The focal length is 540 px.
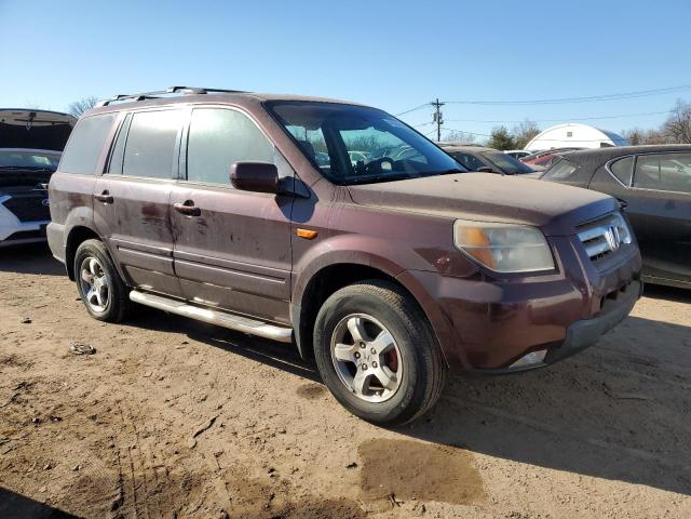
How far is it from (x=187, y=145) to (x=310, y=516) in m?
2.78

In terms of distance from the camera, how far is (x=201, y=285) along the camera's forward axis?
13.1 feet

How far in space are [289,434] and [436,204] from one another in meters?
1.54

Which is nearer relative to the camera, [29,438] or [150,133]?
[29,438]

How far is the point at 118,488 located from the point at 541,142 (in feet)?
181

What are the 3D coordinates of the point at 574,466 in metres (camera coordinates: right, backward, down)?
(1.17, -2.78, 1.05)

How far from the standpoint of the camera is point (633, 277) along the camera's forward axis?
3348mm

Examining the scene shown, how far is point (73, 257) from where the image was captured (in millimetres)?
5297

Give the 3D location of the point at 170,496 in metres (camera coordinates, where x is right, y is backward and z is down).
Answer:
(-0.83, -2.56, 1.12)

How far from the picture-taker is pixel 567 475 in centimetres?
271

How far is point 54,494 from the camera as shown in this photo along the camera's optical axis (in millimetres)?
2576

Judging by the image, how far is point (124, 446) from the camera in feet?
9.82

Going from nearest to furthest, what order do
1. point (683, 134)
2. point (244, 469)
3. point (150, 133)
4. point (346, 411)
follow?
point (244, 469) → point (346, 411) → point (150, 133) → point (683, 134)

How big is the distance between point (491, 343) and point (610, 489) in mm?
870

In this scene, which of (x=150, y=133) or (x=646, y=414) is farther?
(x=150, y=133)

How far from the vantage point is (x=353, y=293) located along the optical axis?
308 cm

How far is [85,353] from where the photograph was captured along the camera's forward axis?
434 centimetres

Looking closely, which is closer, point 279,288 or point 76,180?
point 279,288

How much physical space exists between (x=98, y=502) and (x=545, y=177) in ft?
19.1

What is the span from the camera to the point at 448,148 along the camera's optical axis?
11188 millimetres

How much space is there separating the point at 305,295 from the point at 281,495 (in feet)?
3.87

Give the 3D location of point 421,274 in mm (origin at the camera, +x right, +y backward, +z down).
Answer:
(394, -2820, 75)

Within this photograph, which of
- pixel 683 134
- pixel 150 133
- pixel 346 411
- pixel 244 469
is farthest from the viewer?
pixel 683 134
